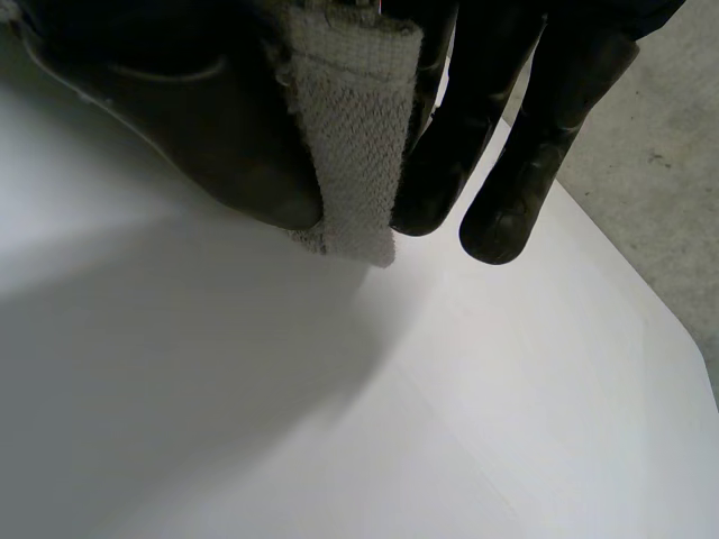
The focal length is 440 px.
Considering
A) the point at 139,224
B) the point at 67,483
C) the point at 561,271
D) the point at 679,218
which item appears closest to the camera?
the point at 67,483

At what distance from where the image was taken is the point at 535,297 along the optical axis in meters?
0.309

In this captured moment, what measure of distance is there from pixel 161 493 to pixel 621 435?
0.906ft

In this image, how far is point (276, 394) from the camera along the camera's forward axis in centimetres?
13.5

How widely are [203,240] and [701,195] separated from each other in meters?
0.633

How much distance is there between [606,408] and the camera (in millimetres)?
278

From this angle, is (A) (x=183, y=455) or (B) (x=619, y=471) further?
(B) (x=619, y=471)

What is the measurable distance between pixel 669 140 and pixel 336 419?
0.607 meters

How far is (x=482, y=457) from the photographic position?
0.175 metres

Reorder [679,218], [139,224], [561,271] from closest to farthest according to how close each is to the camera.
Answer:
[139,224] → [561,271] → [679,218]

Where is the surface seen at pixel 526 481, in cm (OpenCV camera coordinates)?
(7.1, 9.0, 18.4)

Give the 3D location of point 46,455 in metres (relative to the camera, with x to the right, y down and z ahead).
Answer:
(-0.065, 0.040, 0.093)

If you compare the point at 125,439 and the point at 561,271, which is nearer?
the point at 125,439

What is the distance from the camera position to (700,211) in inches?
21.85

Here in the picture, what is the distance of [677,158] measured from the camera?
55.1cm

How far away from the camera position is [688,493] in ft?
0.969

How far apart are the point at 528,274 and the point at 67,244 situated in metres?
0.293

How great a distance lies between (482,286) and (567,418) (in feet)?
0.277

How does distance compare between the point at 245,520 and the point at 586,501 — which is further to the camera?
the point at 586,501

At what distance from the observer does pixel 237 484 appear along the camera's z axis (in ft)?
0.368

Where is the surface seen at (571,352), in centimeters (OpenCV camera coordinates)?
(14.3, 5.7, 29.2)

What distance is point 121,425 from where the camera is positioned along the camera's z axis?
4.11 inches

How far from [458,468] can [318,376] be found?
65 millimetres
